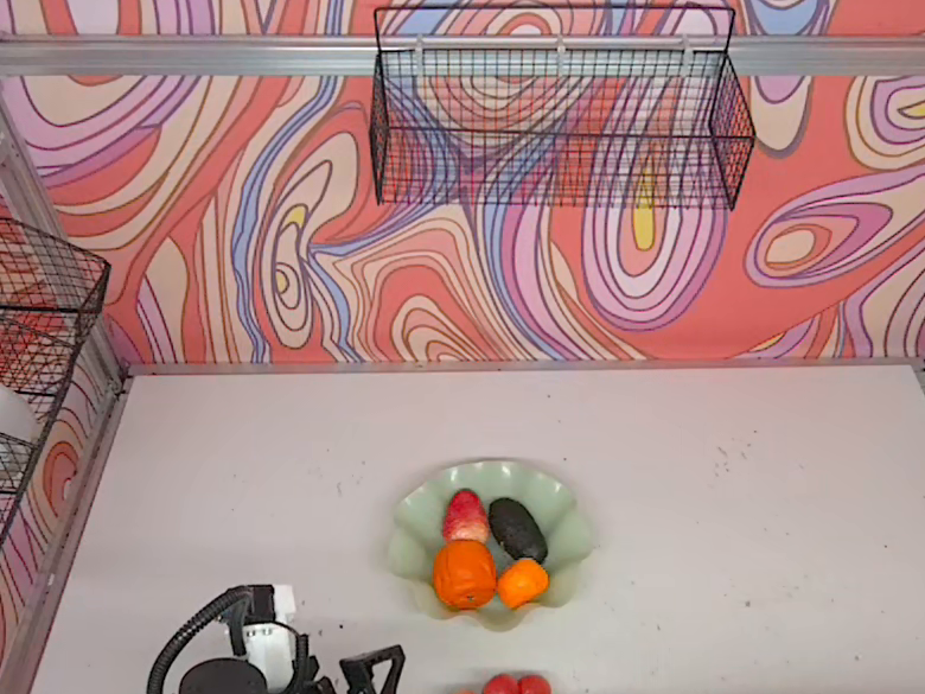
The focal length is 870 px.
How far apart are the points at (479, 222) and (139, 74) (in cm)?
42.1
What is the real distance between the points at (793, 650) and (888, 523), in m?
0.222
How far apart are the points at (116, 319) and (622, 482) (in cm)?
72.6
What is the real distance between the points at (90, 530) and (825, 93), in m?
1.015
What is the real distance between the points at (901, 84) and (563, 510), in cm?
61.8
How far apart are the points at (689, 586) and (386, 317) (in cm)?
55.3
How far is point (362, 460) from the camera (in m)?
1.126
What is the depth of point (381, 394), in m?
1.261
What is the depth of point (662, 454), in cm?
114.6
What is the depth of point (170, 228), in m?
1.105
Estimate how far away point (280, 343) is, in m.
1.247
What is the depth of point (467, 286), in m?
1.182
